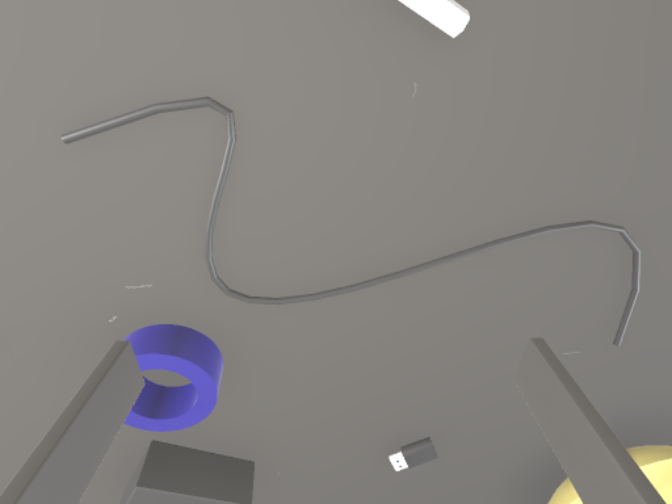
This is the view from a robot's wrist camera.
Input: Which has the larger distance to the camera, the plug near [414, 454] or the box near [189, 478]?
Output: The plug.
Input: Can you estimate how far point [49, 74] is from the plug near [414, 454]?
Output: 25.8 cm.
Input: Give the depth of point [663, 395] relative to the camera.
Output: 24.4 cm.
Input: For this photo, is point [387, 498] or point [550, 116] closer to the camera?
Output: Point [550, 116].
